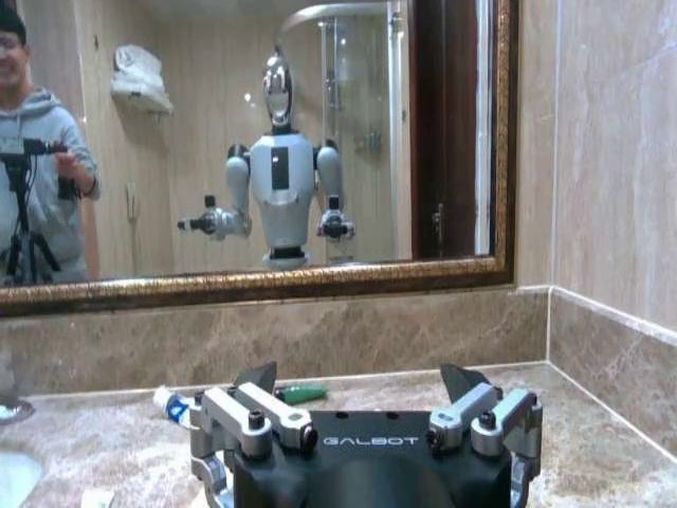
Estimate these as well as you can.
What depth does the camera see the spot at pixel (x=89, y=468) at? roughly 20.1 in
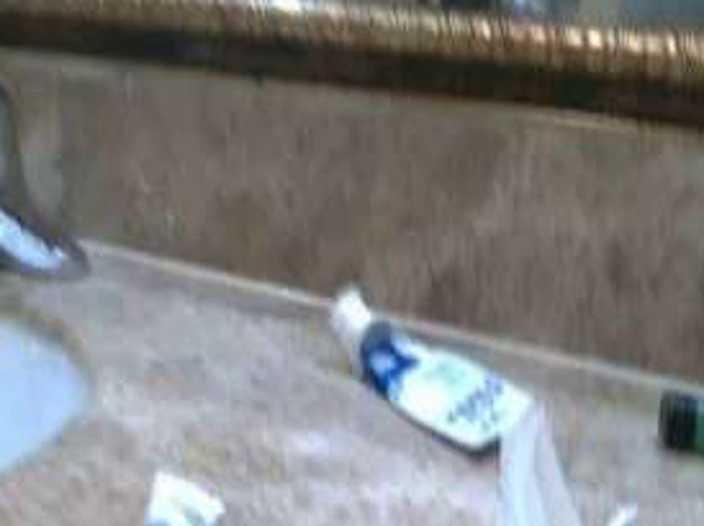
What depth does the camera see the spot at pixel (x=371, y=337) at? roughly 21.8 in
